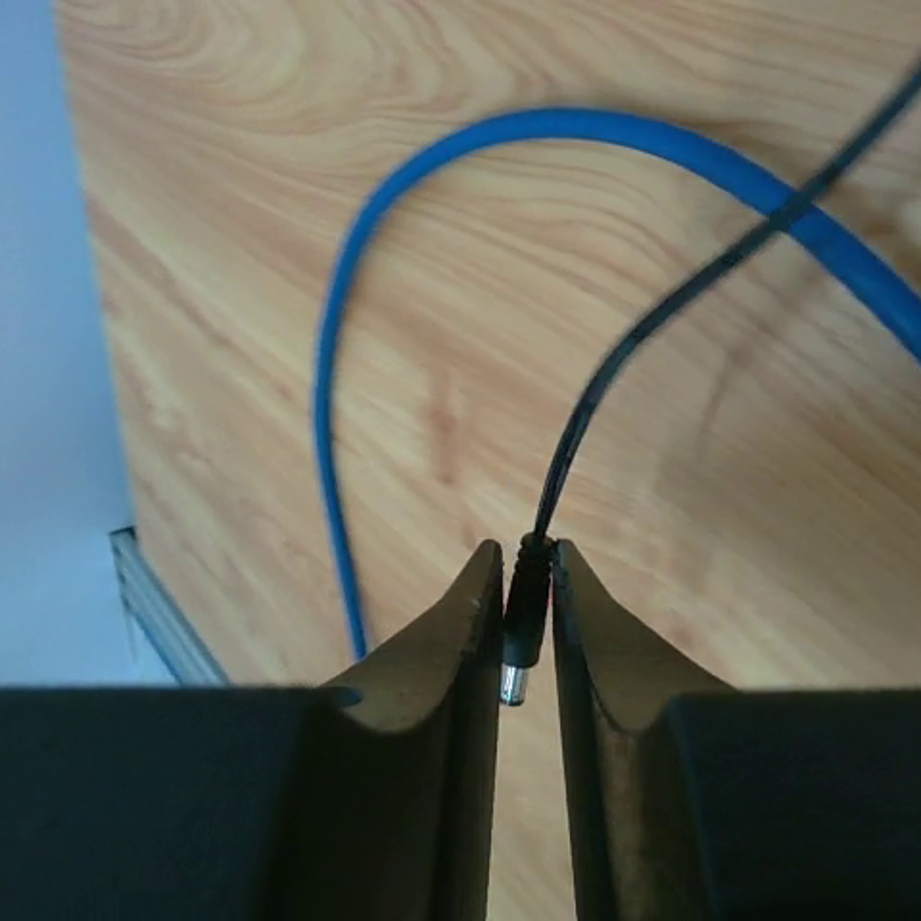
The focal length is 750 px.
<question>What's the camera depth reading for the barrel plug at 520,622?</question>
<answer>about 13.7 centimeters</answer>
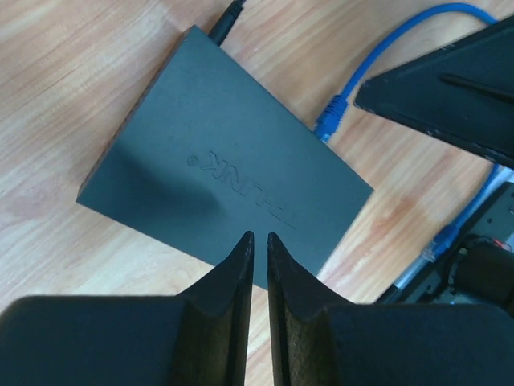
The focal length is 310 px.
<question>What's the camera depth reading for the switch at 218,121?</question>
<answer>about 16.0 centimeters</answer>
